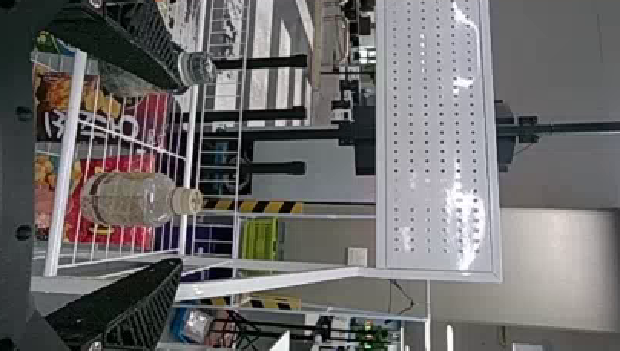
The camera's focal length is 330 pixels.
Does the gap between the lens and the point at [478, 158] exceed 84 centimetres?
no
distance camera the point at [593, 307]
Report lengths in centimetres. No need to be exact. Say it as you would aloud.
one hundred eighty-six centimetres
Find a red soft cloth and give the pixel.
not in frame
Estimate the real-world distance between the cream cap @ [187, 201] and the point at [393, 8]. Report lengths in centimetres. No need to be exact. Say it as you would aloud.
forty-nine centimetres
